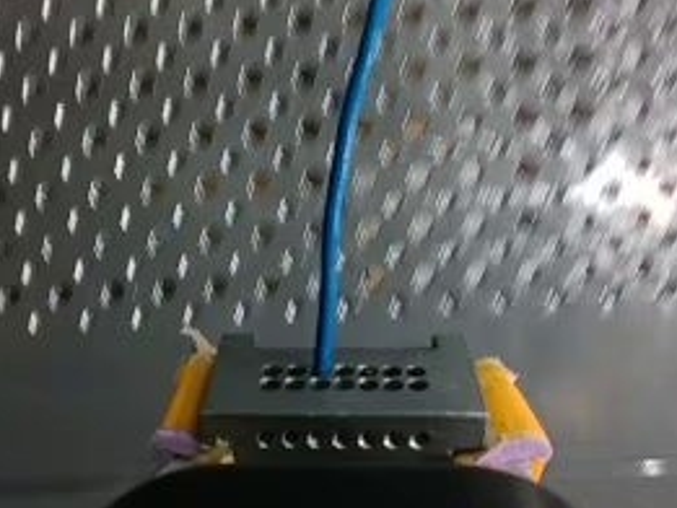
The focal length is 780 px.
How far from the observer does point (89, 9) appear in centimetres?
28.6

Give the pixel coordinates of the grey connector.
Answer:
(346,397)

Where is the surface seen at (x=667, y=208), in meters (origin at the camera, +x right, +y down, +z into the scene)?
(0.122, -0.017, 0.292)

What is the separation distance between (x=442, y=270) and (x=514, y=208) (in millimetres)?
36

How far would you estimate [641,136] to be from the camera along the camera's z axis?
0.949 ft

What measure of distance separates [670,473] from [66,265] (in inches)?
9.74

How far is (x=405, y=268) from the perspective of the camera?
0.972ft

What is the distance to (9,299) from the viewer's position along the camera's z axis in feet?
0.986

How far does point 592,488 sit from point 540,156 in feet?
0.432

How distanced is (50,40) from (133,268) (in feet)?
0.291

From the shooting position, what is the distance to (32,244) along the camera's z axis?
297 millimetres

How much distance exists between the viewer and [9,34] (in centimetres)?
28.8

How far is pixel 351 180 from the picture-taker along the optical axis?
292 mm

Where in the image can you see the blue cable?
(346, 151)

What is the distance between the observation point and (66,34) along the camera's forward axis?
0.943 ft

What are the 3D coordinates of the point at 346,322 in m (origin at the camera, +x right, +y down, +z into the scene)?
(0.003, 0.027, 0.300)
